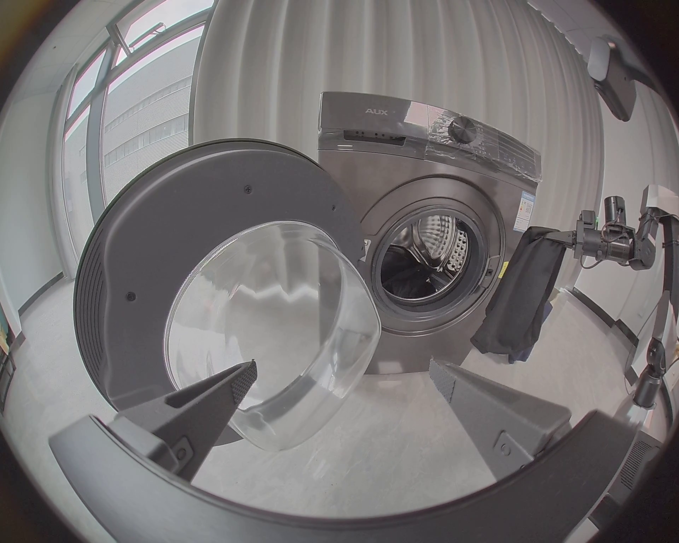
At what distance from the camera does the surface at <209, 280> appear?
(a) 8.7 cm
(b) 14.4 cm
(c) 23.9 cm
b

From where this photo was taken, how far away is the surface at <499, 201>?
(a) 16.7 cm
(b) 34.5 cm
b

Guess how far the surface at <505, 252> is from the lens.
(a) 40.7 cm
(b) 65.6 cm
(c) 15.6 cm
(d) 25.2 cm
a

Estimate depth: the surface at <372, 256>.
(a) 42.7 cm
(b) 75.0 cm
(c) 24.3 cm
a

